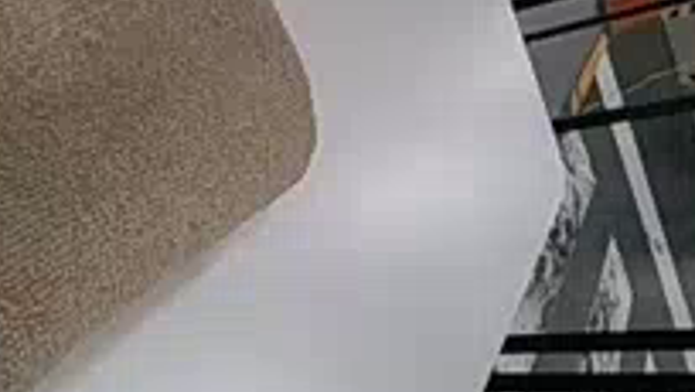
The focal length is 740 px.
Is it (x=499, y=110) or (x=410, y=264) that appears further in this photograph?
(x=499, y=110)

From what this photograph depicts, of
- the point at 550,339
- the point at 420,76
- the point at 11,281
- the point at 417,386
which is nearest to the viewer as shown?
the point at 11,281

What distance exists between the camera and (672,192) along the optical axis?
253.50 inches

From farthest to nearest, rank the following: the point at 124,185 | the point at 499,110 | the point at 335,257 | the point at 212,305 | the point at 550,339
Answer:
the point at 550,339 → the point at 499,110 → the point at 335,257 → the point at 212,305 → the point at 124,185

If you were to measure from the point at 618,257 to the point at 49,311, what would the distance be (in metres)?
4.587

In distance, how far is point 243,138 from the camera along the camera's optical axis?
0.257 m

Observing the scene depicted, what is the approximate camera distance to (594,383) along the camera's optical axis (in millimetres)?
2249

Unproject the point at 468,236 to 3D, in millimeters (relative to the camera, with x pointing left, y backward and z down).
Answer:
(-80, -535, 26)

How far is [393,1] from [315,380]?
10.36 inches

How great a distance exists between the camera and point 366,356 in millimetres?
396

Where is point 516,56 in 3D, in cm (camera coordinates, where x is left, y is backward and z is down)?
(-15.3, -71.2, -13.1)

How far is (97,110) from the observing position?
0.213 m

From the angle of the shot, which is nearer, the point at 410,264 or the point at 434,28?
the point at 410,264

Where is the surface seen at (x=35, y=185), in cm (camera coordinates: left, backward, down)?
(8.7, -19.7, -0.2)

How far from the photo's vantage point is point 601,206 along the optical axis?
4439 millimetres

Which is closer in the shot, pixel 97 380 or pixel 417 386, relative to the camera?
pixel 97 380

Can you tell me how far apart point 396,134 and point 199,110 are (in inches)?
9.40

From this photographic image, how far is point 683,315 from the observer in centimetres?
575.5

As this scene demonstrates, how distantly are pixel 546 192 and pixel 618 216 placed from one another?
4.229 m

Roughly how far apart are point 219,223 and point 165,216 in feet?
0.080

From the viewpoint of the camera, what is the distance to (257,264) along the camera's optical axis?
1.074ft

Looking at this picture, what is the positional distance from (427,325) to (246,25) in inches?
10.03

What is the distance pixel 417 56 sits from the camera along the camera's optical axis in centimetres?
51.5
